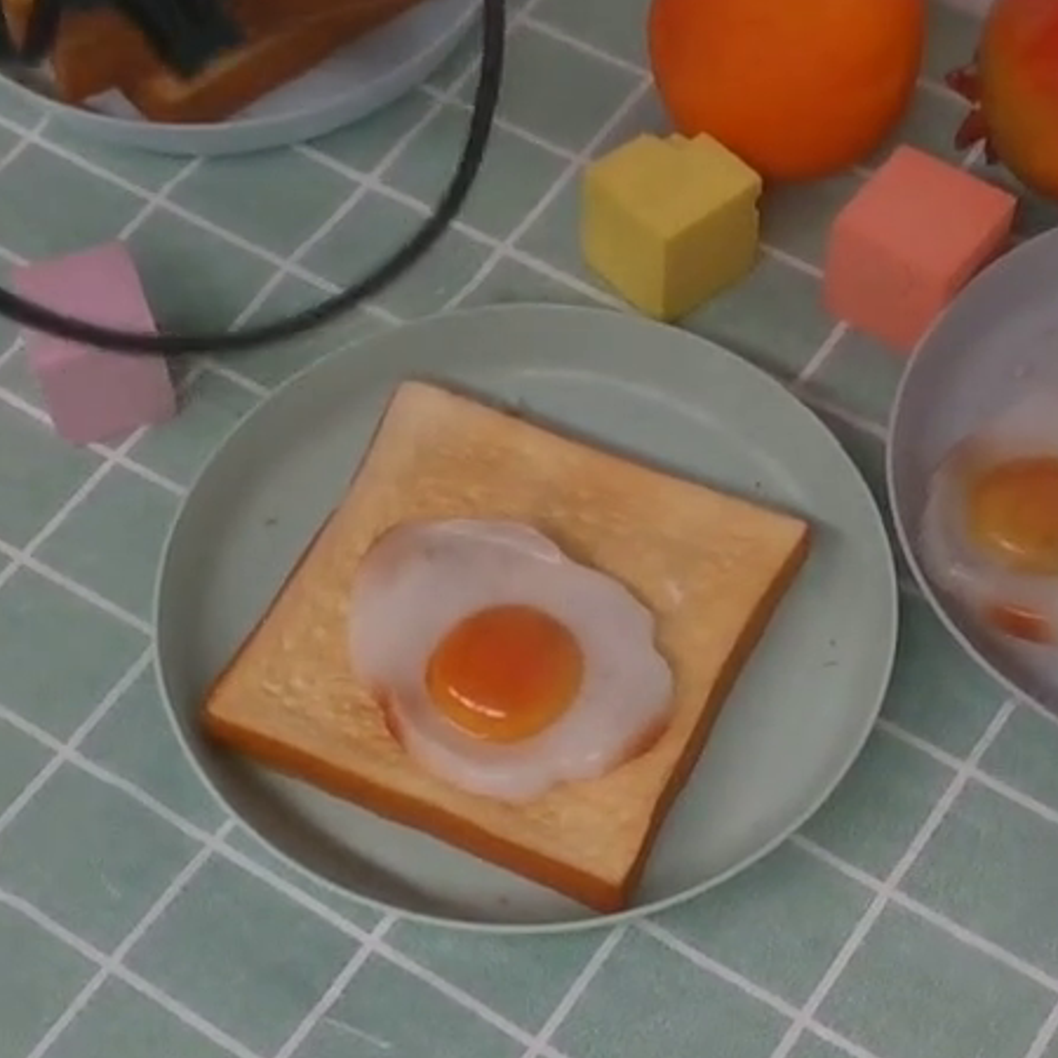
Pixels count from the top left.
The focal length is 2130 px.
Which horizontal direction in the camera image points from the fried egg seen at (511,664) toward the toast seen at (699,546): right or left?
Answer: right
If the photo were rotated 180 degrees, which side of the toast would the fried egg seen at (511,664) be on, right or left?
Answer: right
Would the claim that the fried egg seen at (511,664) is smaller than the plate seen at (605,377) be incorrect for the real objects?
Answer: no
